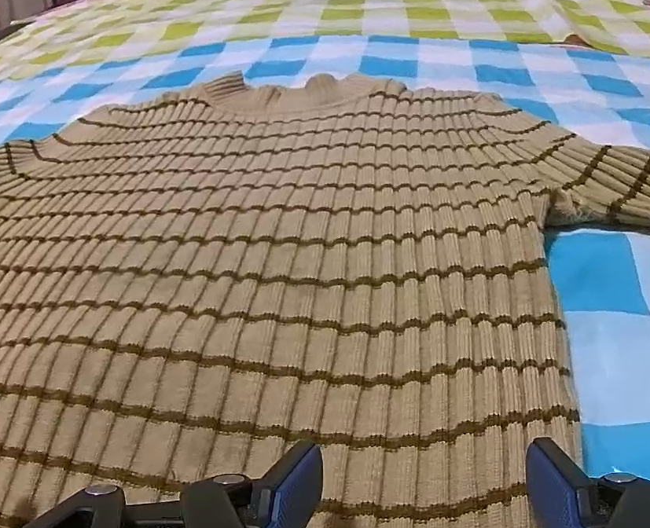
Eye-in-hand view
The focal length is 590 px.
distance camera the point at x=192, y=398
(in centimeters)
It's about 21 cm away.

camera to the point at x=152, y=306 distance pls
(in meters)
0.25 m from the camera.

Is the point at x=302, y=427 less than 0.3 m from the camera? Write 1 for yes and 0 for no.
1

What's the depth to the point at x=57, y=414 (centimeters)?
The camera is 21 cm from the point at x=57, y=414.

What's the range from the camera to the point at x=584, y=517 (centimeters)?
About 8 cm from the camera.

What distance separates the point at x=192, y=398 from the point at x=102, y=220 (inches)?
Estimated: 6 in.

